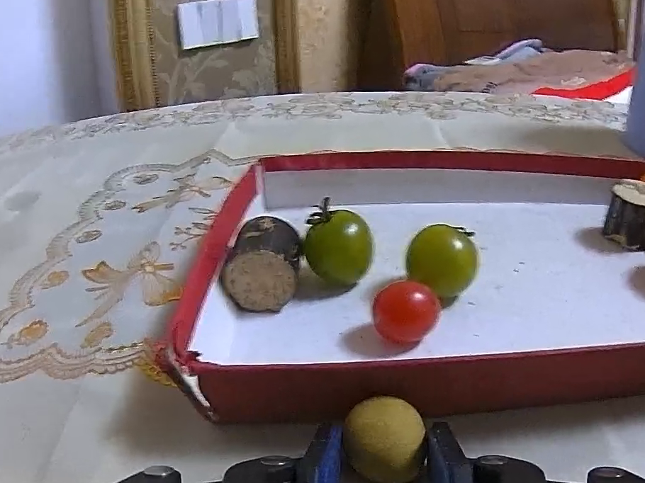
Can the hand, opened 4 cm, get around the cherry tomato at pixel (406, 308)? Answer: Yep.
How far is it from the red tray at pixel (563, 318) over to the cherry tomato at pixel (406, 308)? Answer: 8.0 cm.
